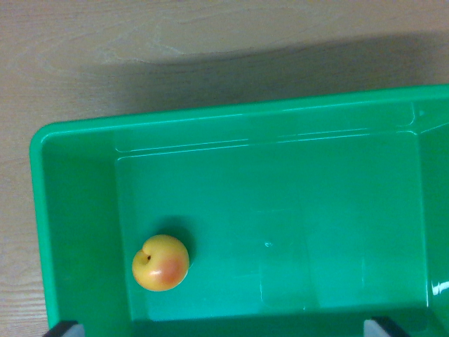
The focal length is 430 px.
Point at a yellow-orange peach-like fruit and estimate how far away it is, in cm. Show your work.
Pixel: (161, 262)
Endpoints: (140, 285), (181, 243)
Apparent span = √((181 - 140)² + (285 - 243)²) = 59 px
True span ≈ 6.1 cm
Depth = focal length × true span / apparent span = 430 × 6.1 / 59 = 44.5 cm
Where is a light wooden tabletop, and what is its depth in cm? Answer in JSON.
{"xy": [140, 42], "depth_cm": 49.3}
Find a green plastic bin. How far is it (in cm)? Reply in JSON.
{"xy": [78, 210], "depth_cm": 42.6}
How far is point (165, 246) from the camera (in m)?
0.460
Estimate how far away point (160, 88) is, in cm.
49.5
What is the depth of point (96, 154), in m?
0.458
